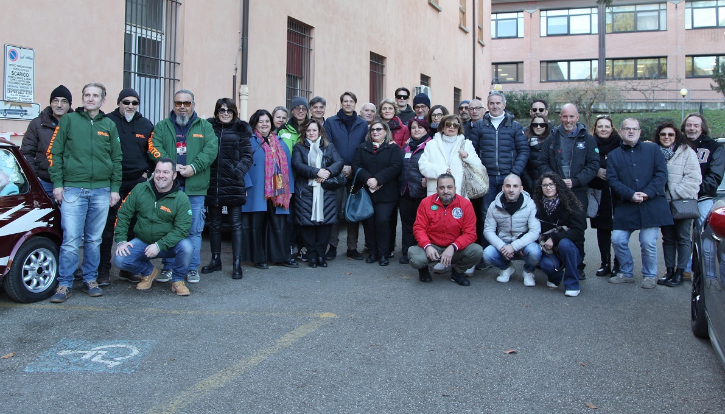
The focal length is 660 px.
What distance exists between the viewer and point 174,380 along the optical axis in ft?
13.4

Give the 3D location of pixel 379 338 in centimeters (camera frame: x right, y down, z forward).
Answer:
(13, 101, 501)

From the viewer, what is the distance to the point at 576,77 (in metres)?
45.6

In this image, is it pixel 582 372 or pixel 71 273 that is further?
pixel 71 273

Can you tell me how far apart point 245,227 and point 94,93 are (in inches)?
91.0

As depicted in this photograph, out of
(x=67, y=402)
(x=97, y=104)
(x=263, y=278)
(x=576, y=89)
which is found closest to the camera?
(x=67, y=402)

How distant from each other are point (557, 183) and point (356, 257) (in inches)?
109

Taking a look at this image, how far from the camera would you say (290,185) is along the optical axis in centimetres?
777

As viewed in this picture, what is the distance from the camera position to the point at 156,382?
13.3ft

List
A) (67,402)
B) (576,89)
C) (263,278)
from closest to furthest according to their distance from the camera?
(67,402) → (263,278) → (576,89)

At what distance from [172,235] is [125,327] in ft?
4.20

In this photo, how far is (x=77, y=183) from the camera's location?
6.05 meters

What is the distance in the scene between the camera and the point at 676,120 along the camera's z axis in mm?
37594

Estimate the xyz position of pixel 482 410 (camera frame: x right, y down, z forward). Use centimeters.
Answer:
(68, 114, 369)

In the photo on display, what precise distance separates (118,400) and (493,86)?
95.5 ft

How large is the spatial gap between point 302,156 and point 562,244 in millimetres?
3151

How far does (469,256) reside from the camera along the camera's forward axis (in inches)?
271

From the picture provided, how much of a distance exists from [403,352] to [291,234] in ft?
12.4

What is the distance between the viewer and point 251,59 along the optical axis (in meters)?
11.4

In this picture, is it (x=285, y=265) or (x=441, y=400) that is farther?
(x=285, y=265)

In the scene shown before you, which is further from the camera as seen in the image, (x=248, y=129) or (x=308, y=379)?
(x=248, y=129)

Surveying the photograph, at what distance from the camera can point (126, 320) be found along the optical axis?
213 inches

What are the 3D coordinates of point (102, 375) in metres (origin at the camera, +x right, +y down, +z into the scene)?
(-1.65, 1.07, 4.16)
